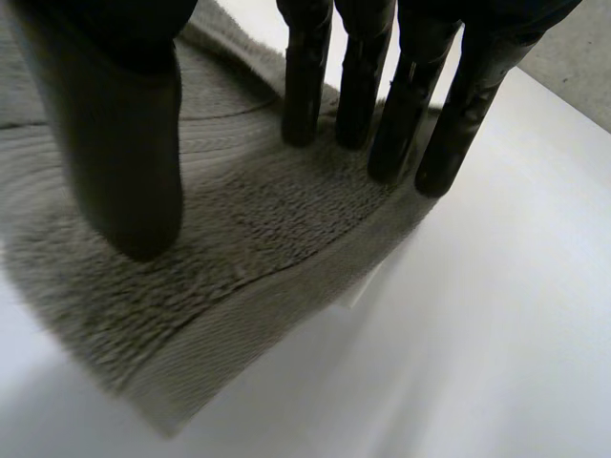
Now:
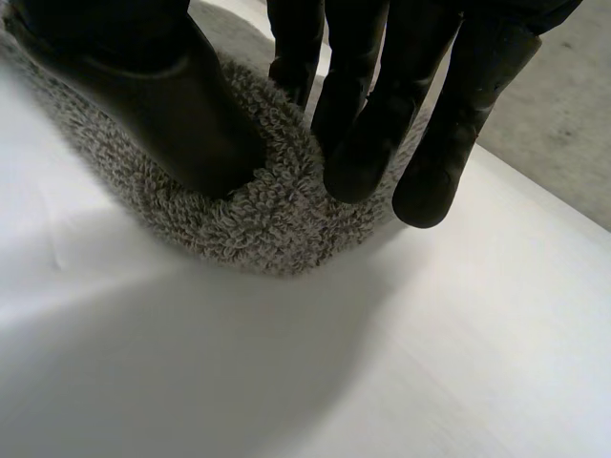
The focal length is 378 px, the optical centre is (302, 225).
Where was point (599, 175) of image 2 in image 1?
out of view
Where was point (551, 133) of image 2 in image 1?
out of view
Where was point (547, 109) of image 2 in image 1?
out of view
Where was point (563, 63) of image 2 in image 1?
out of view
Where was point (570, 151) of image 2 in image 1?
out of view
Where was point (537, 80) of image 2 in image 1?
out of view
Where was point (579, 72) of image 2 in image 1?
out of view
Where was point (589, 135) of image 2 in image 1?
out of view
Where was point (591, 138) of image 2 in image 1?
out of view
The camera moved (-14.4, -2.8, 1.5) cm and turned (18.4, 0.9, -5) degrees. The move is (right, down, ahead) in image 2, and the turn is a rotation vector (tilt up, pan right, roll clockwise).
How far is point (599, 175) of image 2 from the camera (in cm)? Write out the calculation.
Match in image 1: out of view, so can't triangulate
Estimated depth: about 51.7 cm
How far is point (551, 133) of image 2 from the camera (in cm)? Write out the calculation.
Match in image 1: out of view, so can't triangulate
Estimated depth: about 53.8 cm
